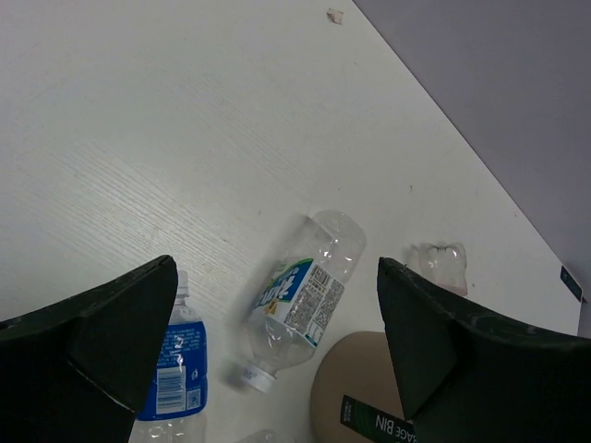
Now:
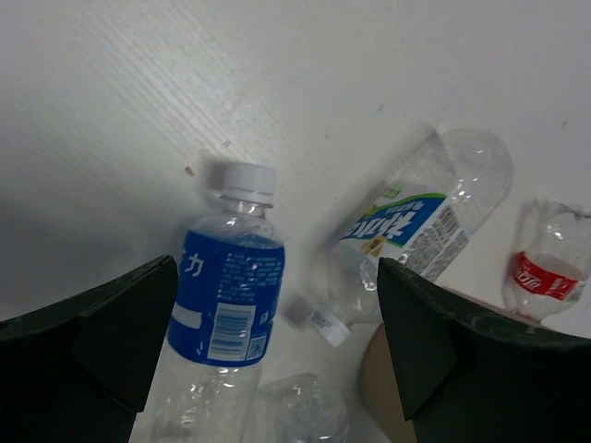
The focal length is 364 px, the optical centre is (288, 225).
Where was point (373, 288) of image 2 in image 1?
[279, 337]
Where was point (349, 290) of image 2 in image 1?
[265, 345]
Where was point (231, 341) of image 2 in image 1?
[172, 396]
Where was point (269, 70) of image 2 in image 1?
[171, 208]
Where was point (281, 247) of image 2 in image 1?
[199, 321]
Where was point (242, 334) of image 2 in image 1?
[179, 389]
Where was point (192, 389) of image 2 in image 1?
out of view
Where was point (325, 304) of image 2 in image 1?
[252, 361]
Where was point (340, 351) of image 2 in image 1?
[284, 404]
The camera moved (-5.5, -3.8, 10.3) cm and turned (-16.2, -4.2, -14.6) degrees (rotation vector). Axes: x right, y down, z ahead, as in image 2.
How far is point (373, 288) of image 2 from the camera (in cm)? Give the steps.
In image 1: (279, 337)
Lens distortion: small
Without the rotation = (279, 337) rotated by (16.2, 4.2, 14.6) degrees = (291, 229)
Disparity in x = 291 - 373 = -82 px
Pixels from centre = 291 - 288 = 3 px
Depth = (focal length · move right - pixels from centre · move ahead) / disparity = (364 · (-5.5) - 3 · 10.3) / (-82) = (-2002 - 30.9) / (-82) = -2032.9 / (-82) = 24.8 cm
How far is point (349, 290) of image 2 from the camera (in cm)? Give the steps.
In image 1: (265, 345)
Lens distortion: small
Without the rotation = (265, 345) rotated by (16.2, 4.2, 14.6) degrees = (277, 233)
Disparity in x = 277 - 349 = -72 px
Pixels from centre = 277 - 288 = -11 px
Depth = (focal length · move right - pixels from centre · move ahead) / disparity = (364 · (-5.5) - (-11) · 10.3) / (-72) = (-2002 - (-113.3)) / (-72) = -1888.7 / (-72) = 26.2 cm
